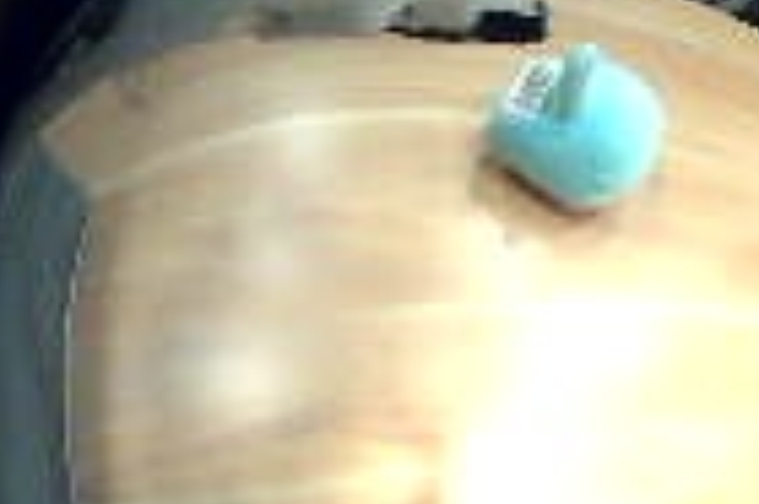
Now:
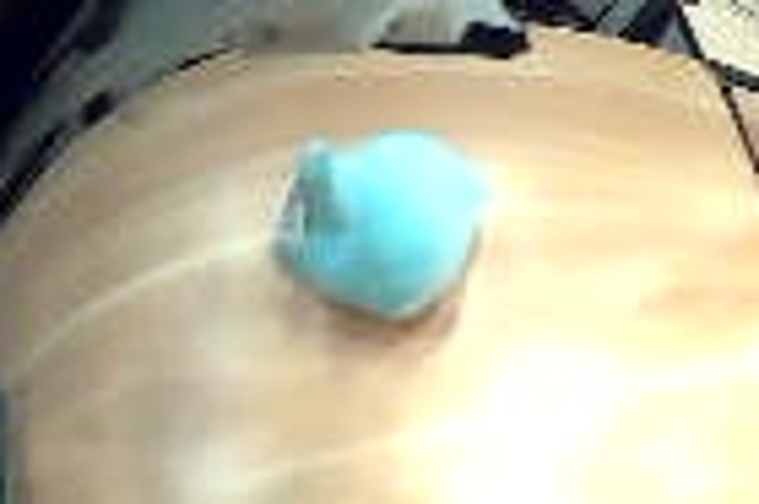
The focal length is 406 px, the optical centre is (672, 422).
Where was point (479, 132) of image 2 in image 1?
[640, 80]
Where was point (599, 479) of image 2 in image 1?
[701, 381]
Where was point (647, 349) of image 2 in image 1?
[752, 288]
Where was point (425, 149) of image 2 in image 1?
[632, 80]
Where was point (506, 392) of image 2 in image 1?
[643, 292]
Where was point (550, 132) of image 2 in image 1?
[695, 94]
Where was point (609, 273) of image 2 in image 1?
[731, 220]
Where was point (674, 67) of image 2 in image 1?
out of view
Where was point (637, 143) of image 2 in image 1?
out of view
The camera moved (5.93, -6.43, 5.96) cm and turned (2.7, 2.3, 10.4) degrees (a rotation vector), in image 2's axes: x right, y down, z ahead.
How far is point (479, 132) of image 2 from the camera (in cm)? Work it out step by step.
In image 1: (640, 80)
Lens distortion: too large to triangulate
Depth ≈ 27.5 cm
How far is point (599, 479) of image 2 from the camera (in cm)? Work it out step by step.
In image 1: (701, 381)
Lens distortion: small
With the camera's turn undone = (701, 381) rotated by (-2.7, -2.3, -10.4) degrees = (679, 397)
Parallax in y = 397 - 479 = -82 px
Pixels from centre = 397 - 422 = -25 px
Depth = (focal length · move down - pixels from centre · move ahead) / parallax = (406 · (-6.43) - (-25) · 5.96) / (-82) = (-2610.58 - (-149)) / (-82) = -2461.58 / (-82) = 30.0 cm
